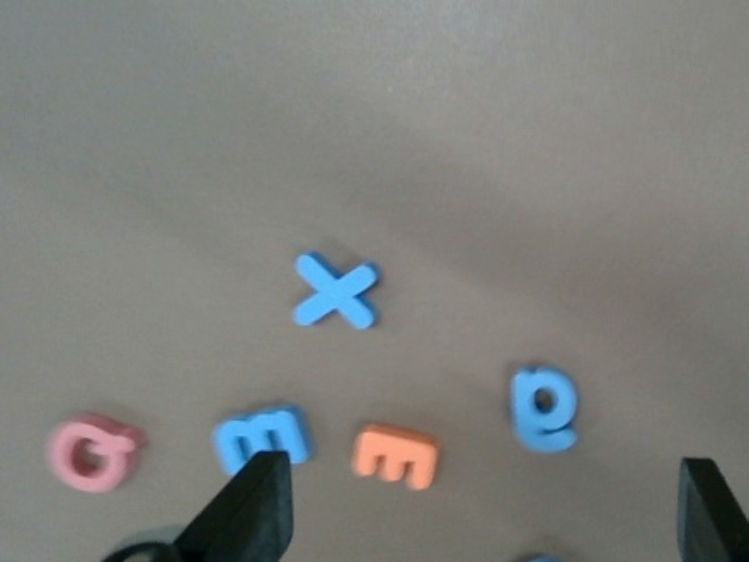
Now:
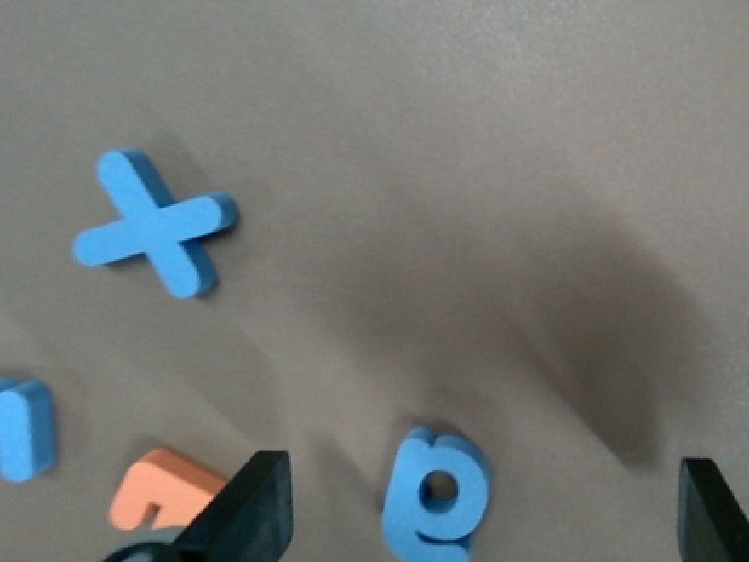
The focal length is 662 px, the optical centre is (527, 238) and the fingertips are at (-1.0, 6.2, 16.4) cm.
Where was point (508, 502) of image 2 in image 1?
[591, 395]
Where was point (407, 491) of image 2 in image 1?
[524, 406]
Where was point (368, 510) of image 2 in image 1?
[505, 426]
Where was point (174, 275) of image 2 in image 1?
[355, 316]
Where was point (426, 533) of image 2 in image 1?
[543, 427]
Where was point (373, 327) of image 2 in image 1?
[480, 317]
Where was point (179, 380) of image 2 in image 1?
[373, 379]
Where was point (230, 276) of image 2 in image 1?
[386, 308]
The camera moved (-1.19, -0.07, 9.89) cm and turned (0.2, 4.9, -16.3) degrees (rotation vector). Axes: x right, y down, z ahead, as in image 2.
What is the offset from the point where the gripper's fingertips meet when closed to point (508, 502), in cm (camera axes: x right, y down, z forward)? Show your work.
Same point in image 1: (591, 395)
Lens distortion: small
Corrected for the turn = (591, 395) rotated by (-0.2, -4.9, 16.3) degrees = (488, 401)
Shift in y = 401 − 502 = -101 px
Pixels from centre = 401 − 238 = 163 px
Depth = (focal length × move down − pixels from centre × move ahead) / shift = (662 × (-0.07) − 163 × 9.89) / (-101) = (-46.34 − 1612.07) / (-101) = -1658.41 / (-101) = 16.4 cm
Right of the camera = (x − centre x) × depth / focal length = (508 − 527) × 16.4 / 662 = -0.5 cm
Down from the camera = (y − centre y) × depth / focal length = (502 − 238) × 16.4 / 662 = 6.5 cm
Offset = (right, down, depth) − fingertips = (-0.5, 6.5, 16.4) − (-1.0, 6.2, 16.4) = (0.5, 0.3, 0.0) cm
Is that point where the fingertips would close? yes
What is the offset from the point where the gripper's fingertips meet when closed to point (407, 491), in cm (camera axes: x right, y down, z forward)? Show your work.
Same point in image 1: (524, 406)
Lens distortion: small
Corrected for the turn = (524, 406) rotated by (-0.2, -4.9, 16.3) degrees = (420, 394)
Shift in y = 394 − 491 = -97 px
Pixels from centre = 394 − 238 = 156 px
Depth = (focal length × move down − pixels from centre × move ahead) / shift = (662 × (-0.07) − 156 × 9.89) / (-97) = (-46.34 − 1542.84) / (-97) = -1589.18 / (-97) = 16.4 cm
Right of the camera = (x − centre x) × depth / focal length = (407 − 527) × 16.4 / 662 = -3.0 cm
Down from the camera = (y − centre y) × depth / focal length = (491 − 238) × 16.4 / 662 = 6.3 cm
Offset = (right, down, depth) − fingertips = (-3.0, 6.3, 16.4) − (-1.0, 6.2, 16.4) = (-2.0, 0.1, 0.0) cm
Is that point where the fingertips would close? yes
